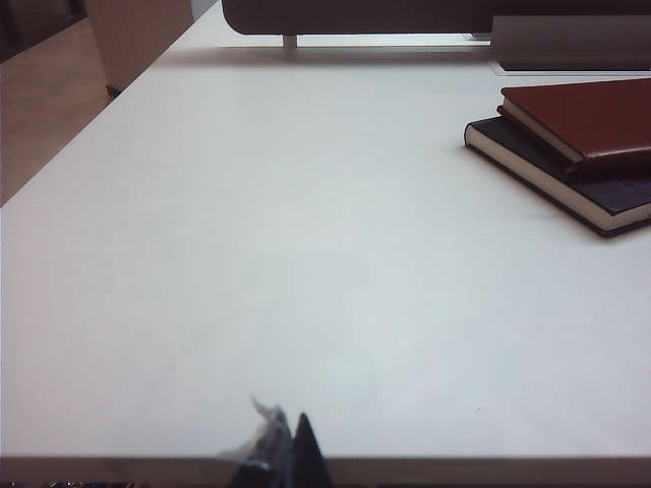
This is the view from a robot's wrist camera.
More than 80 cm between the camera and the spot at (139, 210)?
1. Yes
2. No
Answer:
2.
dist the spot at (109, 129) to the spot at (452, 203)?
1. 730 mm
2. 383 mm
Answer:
2.
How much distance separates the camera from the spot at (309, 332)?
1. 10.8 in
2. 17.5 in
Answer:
1.
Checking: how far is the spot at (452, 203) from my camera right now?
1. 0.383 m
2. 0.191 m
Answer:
1.
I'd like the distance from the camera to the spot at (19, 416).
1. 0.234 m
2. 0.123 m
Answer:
1.
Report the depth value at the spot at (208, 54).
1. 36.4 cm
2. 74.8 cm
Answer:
2.
